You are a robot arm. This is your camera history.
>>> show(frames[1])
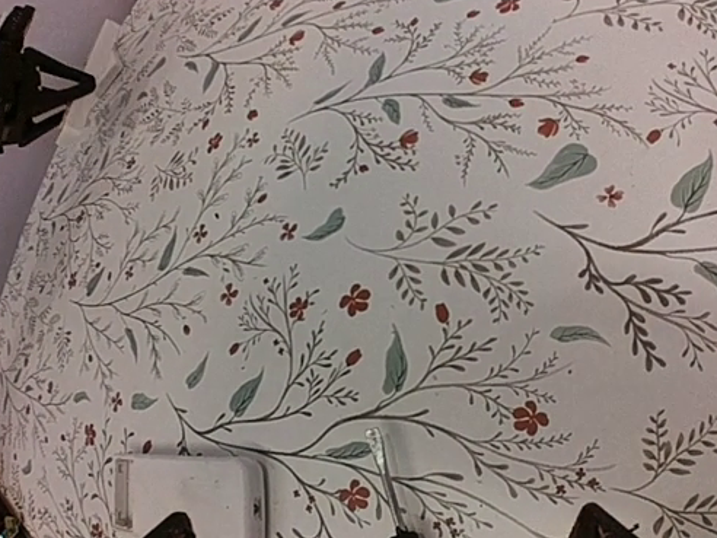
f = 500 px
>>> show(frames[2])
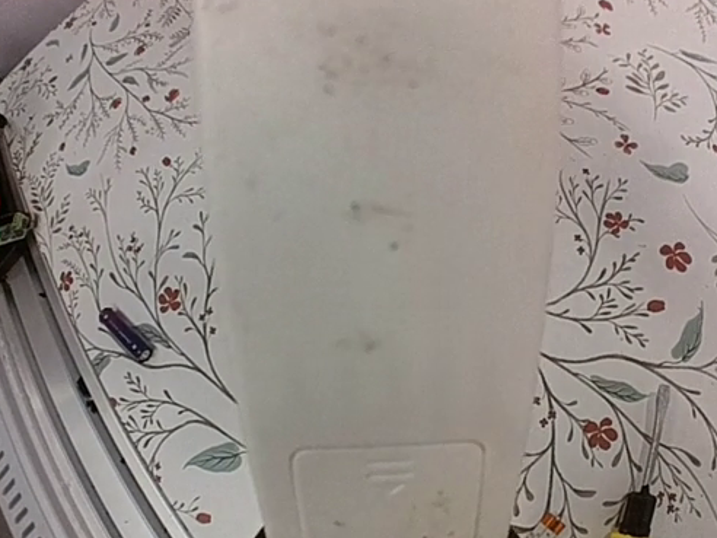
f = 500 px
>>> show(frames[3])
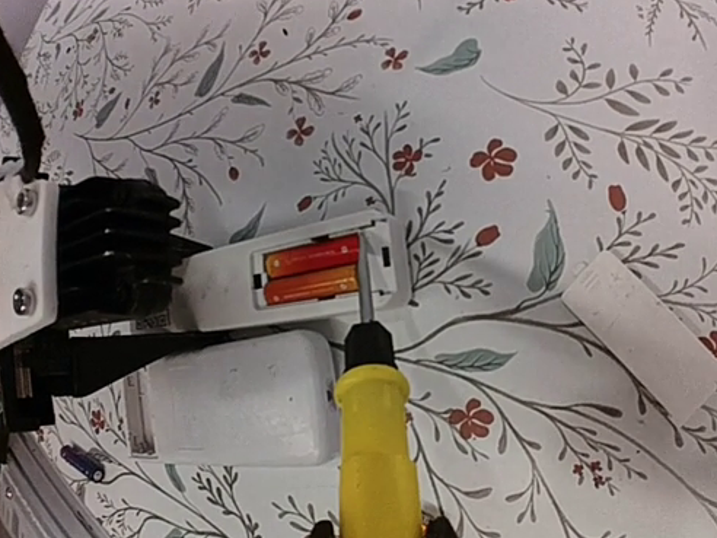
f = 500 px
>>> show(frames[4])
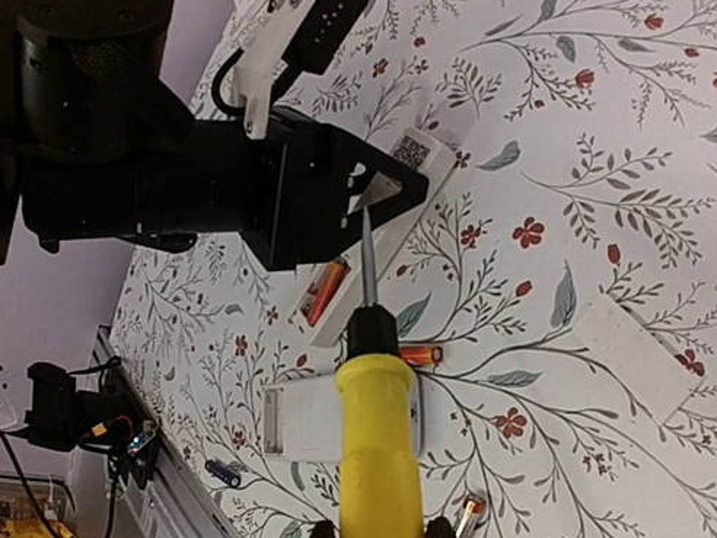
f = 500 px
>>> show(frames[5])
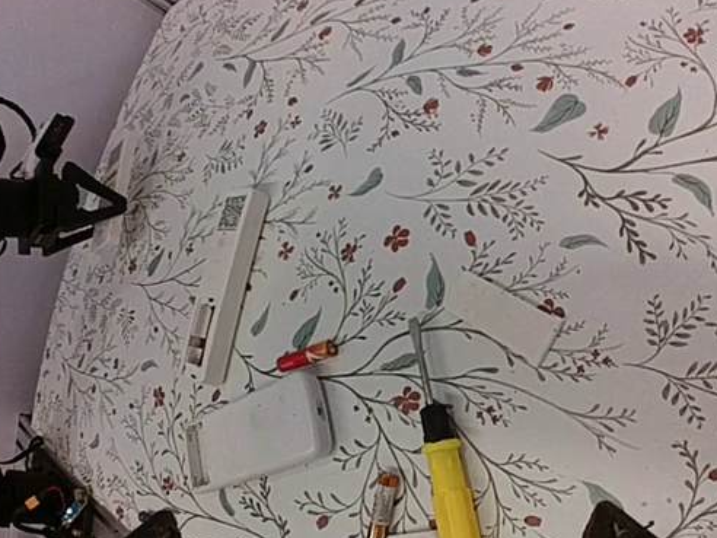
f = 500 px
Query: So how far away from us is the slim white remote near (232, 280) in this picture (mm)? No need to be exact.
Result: 354 mm
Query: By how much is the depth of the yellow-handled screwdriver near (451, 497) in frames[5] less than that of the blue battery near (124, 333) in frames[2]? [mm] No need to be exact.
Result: 47 mm
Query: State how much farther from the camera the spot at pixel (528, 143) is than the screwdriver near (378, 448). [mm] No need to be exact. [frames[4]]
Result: 162 mm
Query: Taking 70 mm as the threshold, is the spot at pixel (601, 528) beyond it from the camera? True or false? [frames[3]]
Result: True
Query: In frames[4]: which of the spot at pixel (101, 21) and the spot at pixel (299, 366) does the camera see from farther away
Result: The spot at pixel (299, 366)
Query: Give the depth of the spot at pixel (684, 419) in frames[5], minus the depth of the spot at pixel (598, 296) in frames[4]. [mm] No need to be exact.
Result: -35 mm
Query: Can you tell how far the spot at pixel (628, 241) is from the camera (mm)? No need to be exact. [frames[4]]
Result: 205 mm
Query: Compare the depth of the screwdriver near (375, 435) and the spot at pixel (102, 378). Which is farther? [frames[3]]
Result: The spot at pixel (102, 378)
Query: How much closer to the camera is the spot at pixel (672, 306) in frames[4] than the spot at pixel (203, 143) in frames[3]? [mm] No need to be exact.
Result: 74 mm
